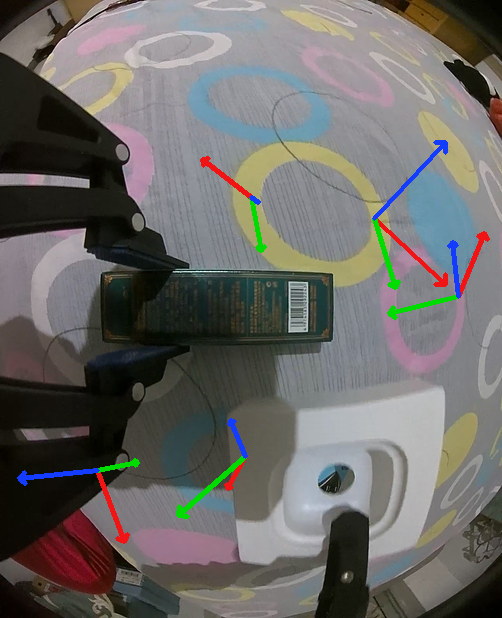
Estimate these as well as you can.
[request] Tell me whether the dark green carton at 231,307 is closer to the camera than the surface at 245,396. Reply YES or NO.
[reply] YES
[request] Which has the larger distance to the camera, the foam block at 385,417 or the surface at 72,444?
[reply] Farther: the foam block at 385,417
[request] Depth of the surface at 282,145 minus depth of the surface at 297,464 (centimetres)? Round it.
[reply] Estimated 5 centimeters.
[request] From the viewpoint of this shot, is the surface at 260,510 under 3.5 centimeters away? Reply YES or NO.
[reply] NO
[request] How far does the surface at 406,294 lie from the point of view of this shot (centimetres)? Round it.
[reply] The surface at 406,294 sits about 14 centimeters away.
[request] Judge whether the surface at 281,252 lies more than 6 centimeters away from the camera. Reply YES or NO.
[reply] YES
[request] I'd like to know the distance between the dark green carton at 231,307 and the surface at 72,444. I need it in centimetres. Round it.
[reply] About 9 centimeters, straight-line.
